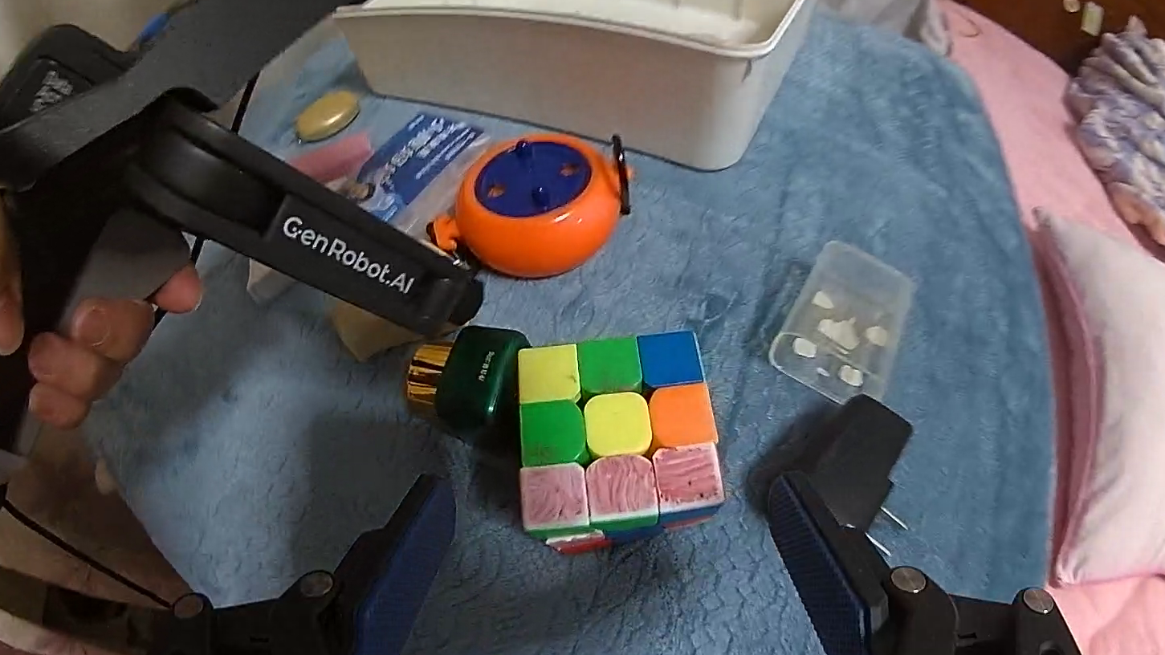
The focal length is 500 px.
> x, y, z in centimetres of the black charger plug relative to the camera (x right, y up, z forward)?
(8.6, -3.9, 15.5)
